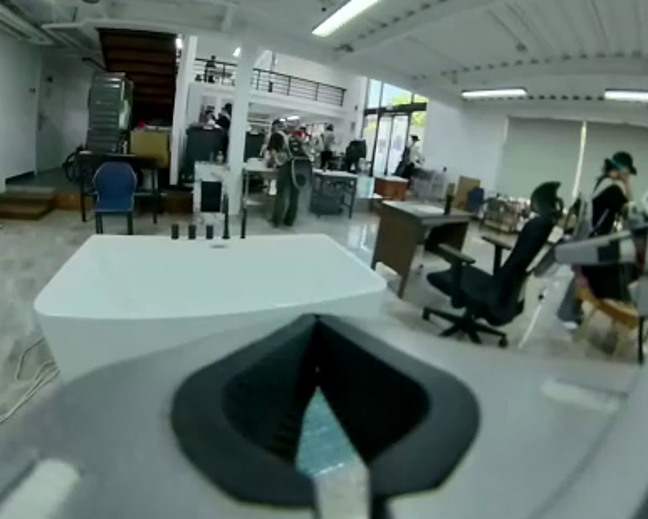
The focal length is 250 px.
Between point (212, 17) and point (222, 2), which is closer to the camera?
point (222, 2)

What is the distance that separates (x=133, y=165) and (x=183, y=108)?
135.5 cm

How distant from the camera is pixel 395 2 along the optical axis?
1.750 m

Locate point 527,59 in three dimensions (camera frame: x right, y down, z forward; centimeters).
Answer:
(292.5, -251.1, 225.9)

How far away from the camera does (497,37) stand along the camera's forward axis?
1983 millimetres

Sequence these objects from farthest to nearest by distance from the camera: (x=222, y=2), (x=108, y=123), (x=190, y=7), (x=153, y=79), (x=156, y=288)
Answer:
(x=153, y=79) → (x=108, y=123) → (x=190, y=7) → (x=222, y=2) → (x=156, y=288)

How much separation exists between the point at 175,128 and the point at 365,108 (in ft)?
15.136

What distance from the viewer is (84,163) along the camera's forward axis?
2.138 metres

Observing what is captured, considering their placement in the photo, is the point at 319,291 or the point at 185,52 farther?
the point at 185,52

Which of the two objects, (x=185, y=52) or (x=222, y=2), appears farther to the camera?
(x=185, y=52)

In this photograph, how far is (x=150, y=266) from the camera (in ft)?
3.538

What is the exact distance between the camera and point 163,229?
8.990ft

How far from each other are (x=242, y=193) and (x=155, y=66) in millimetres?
2700

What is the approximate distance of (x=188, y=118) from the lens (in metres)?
3.976

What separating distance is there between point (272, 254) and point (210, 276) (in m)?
0.410

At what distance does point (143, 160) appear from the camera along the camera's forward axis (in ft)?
8.038

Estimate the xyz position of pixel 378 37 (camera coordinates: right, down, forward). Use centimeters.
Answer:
(75.9, -276.2, 241.7)

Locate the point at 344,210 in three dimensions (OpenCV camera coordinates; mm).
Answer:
(404, -906, 4738)

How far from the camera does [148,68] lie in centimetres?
281.0

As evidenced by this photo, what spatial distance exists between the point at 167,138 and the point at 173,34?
173.3cm

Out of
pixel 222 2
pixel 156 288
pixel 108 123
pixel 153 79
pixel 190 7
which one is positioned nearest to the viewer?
pixel 156 288

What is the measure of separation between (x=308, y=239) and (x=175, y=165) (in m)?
2.821

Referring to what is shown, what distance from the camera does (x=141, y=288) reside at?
0.919m
